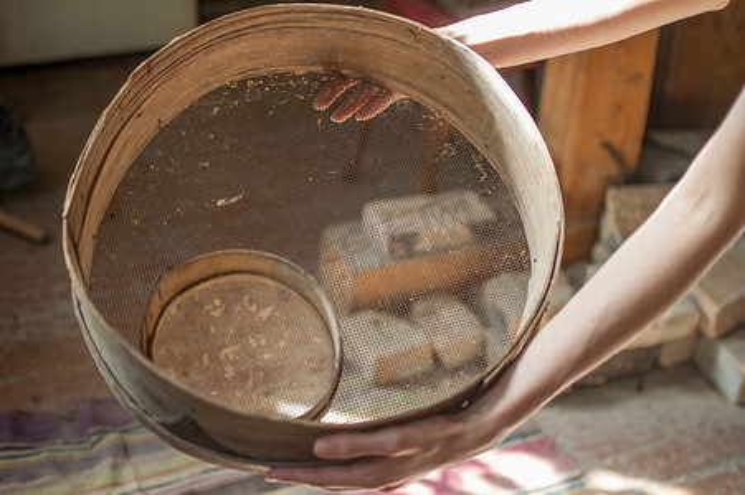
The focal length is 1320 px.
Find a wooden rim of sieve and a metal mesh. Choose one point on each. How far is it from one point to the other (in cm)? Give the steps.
Wooden rim of sieve: pixel (245, 268), depth ≈ 112.3 cm
Metal mesh: pixel (334, 225), depth ≈ 117.7 cm
Difference in the image plane ≈ 8.3 cm
Depth difference = 117.7 − 112.3 = 5.4 cm
Distance = √(difference in the image plane² + depth difference²) = √(8.3² + 5.4²) = 9.9 cm
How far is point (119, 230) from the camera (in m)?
1.058
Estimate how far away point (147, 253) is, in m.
1.072
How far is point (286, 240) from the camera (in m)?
1.141
